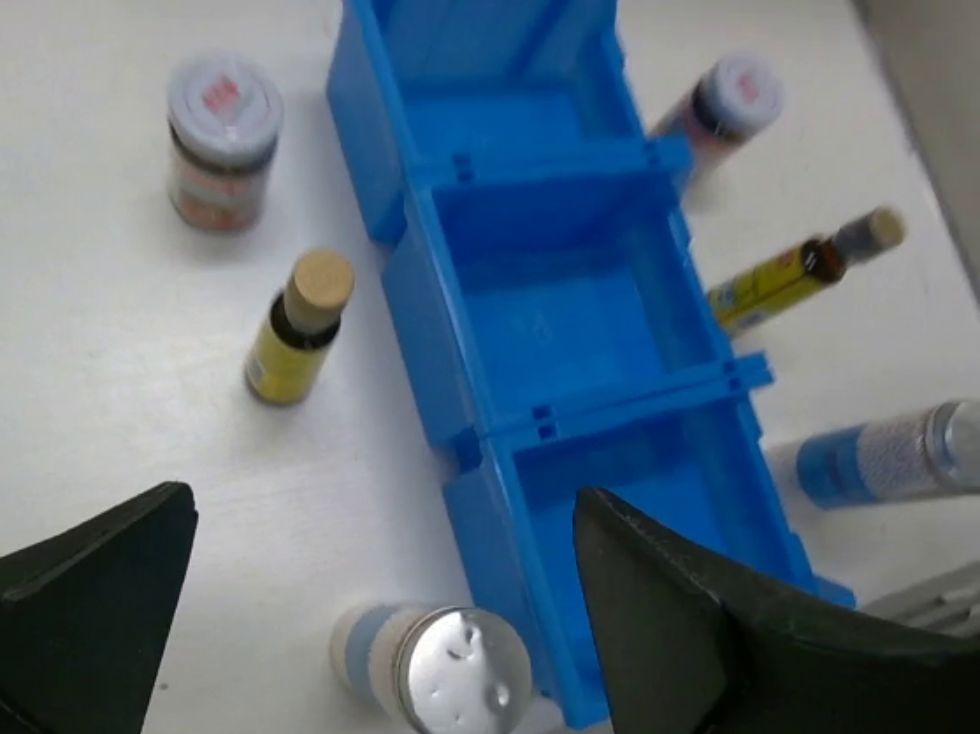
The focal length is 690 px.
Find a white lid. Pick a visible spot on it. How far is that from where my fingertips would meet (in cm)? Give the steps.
Where the fingertips would meet: at (379, 500), depth ≈ 14.9 cm
White lid: at (225, 104), depth ≈ 37.2 cm
Ahead = object depth − fingertip depth = 37.2 − 14.9 = 22.3 cm
Right of the fingertips ≈ -9.2 cm
Down from the fingertips ≈ -19.0 cm
Straight-line distance = √(ahead² + right² + down²) = √(22.3² + (-9.2)² + (-19.0)²) = 30.7 cm
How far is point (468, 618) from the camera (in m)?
0.29
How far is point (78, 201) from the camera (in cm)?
43.1
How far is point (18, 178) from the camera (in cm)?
42.3
